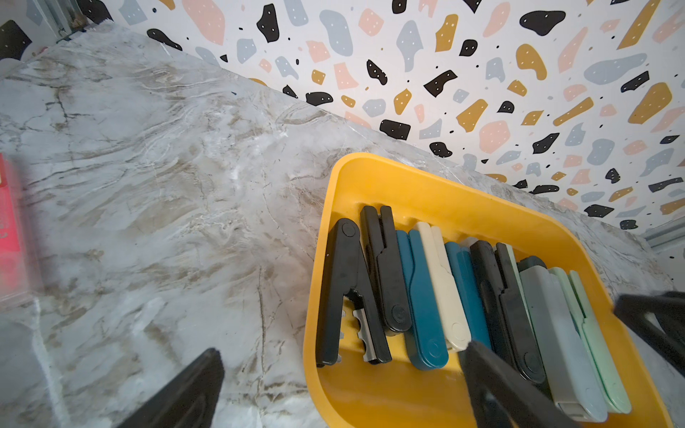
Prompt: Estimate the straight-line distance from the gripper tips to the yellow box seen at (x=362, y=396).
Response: Approx. 150 mm

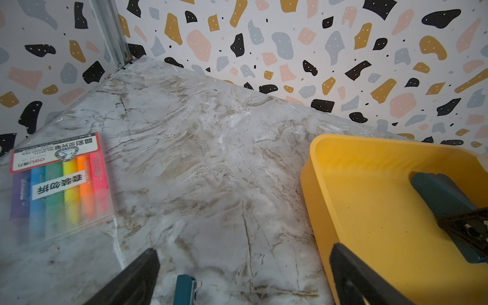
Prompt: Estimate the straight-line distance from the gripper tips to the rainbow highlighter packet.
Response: Approx. 232 mm

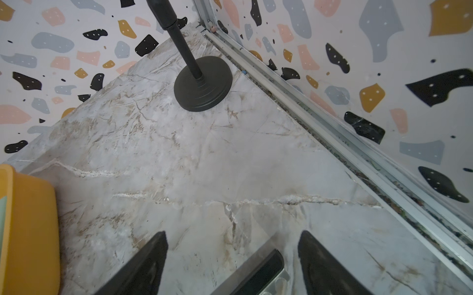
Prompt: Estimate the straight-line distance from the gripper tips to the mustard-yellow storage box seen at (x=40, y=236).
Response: Approx. 316 mm

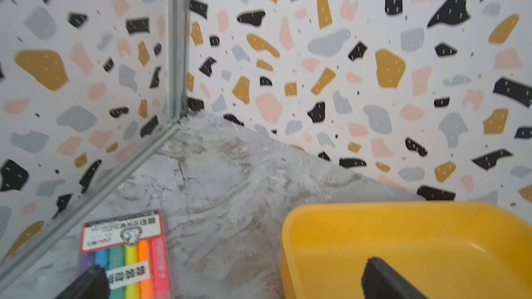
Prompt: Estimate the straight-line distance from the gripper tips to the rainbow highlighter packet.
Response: Approx. 243 mm

